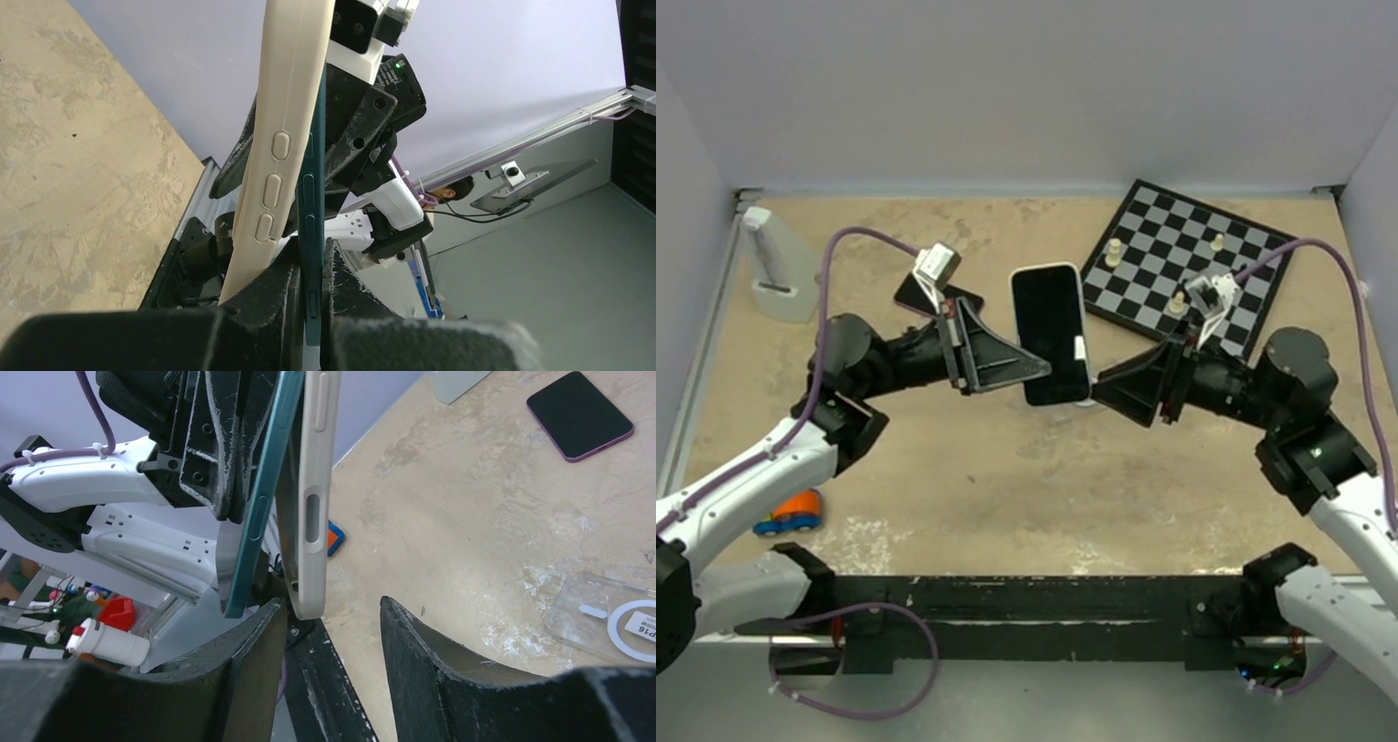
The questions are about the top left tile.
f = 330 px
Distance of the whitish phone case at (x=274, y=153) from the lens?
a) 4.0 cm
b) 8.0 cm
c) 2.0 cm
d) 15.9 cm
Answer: b
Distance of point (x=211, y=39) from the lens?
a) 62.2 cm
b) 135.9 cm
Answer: a
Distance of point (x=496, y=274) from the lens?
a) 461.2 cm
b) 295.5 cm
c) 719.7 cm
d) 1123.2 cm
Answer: b
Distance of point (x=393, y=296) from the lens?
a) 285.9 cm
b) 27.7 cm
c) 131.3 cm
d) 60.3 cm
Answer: a
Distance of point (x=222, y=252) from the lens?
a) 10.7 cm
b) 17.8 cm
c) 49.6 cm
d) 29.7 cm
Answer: c
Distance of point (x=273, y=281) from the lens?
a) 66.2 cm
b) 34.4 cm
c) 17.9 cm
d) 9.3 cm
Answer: d
